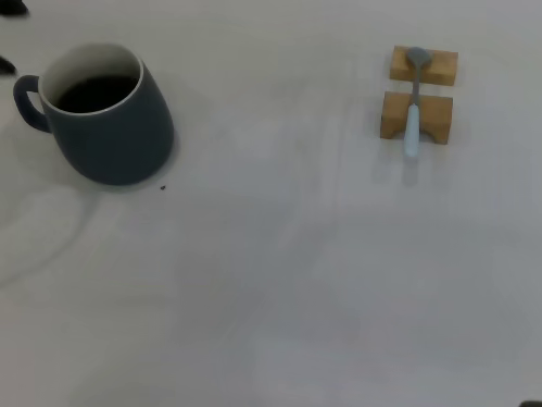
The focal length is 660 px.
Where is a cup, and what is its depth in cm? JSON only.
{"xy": [109, 131], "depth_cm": 50.0}
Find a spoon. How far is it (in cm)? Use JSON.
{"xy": [412, 131], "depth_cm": 54.8}
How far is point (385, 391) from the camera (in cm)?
47.2
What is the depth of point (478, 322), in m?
0.499
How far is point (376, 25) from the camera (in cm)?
65.5
